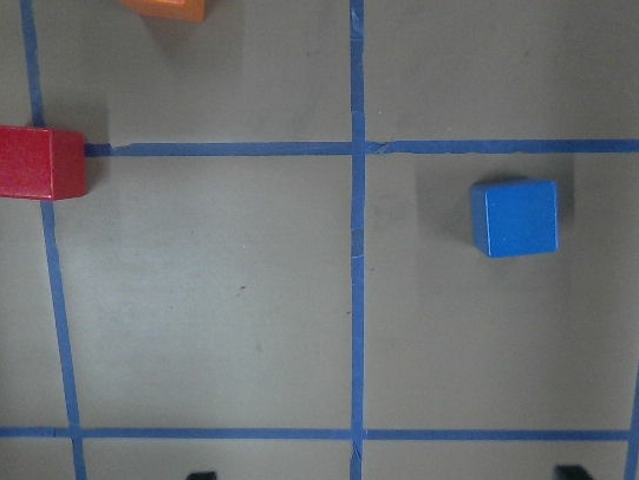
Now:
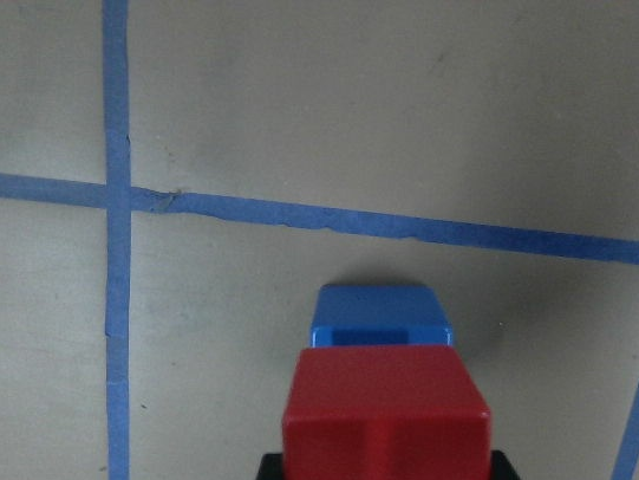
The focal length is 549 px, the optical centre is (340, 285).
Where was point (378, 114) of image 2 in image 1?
[496, 86]
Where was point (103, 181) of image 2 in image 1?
[350, 140]
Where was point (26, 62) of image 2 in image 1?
[311, 81]
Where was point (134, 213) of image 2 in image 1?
[366, 155]
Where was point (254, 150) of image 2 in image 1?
[431, 114]
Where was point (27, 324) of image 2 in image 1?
[307, 227]
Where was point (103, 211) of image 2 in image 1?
[350, 156]
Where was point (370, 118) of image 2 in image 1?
[492, 89]
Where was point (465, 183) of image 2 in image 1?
[546, 118]
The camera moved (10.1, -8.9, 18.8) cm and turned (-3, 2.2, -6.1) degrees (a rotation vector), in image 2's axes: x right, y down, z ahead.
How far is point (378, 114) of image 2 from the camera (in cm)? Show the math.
Match in image 1: (496, 86)
Lens distortion: small
With the camera's turn undone = (496, 86) rotated by (3, -2.2, 6.1) degrees = (498, 72)
Disparity in x = 498 − 378 = 120 px
Pixels from centre = 498 − 340 = 158 px
Depth = (focal length × move right − pixels from centre × move ahead) ÷ disparity = (549 × 10.1 − 158 × 18.8) ÷ 120 = (5544.9 − 2970.4) ÷ 120 = 2574.5 ÷ 120 = 21.5 cm
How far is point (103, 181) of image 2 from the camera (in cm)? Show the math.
Match in image 1: (350, 140)
Lens distortion: small
With the camera's turn undone = (350, 140) rotated by (3, -2.2, 6.1) degrees = (346, 110)
Disparity in x = 346 − 103 = 243 px
Pixels from centre = 346 − 340 = 6 px
Depth = (focal length × move right − pixels from centre × move ahead) ÷ disparity = (549 × 10.1 − 6 × 18.8) ÷ 243 = (5544.9 − 112.8) ÷ 243 = 5432.1 ÷ 243 = 22.4 cm
